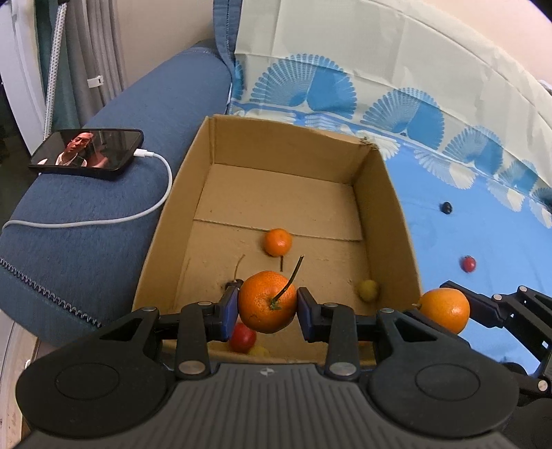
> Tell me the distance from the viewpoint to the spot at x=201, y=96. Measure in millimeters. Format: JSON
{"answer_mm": 410}
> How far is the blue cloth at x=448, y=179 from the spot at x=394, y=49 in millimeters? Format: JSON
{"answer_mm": 371}
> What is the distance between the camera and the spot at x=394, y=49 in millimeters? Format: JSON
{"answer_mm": 462}
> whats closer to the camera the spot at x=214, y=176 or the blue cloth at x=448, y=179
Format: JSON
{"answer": "spot at x=214, y=176"}
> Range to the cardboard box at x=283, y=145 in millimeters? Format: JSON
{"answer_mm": 402}
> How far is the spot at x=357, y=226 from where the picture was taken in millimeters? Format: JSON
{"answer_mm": 397}
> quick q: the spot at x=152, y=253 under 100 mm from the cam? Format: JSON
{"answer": false}
